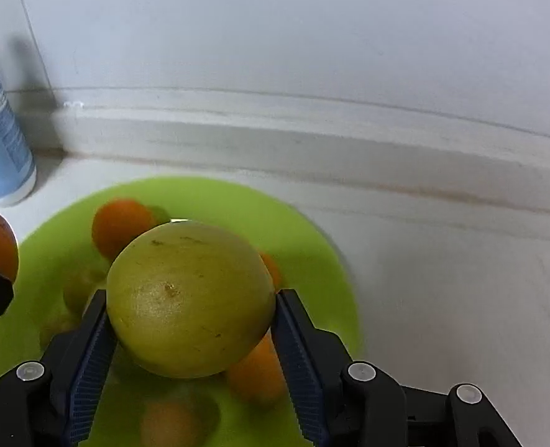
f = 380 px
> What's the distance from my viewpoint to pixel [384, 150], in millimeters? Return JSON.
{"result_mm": 268}
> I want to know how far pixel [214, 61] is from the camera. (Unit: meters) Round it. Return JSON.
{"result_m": 0.25}
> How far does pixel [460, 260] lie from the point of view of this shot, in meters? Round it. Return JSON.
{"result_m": 0.25}
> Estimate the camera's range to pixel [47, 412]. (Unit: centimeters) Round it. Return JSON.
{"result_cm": 6}
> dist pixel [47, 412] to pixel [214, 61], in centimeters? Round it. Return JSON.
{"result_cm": 24}
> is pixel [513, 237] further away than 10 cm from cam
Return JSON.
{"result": true}
